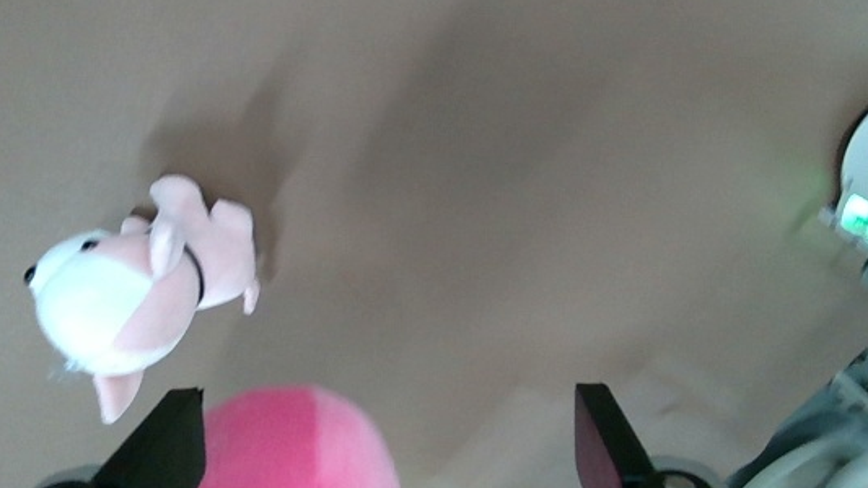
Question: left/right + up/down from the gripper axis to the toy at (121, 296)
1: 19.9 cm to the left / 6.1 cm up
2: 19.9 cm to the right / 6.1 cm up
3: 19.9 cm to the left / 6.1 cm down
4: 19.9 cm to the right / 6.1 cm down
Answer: 3

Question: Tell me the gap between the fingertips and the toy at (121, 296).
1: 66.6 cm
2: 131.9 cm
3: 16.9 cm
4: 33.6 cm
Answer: 4

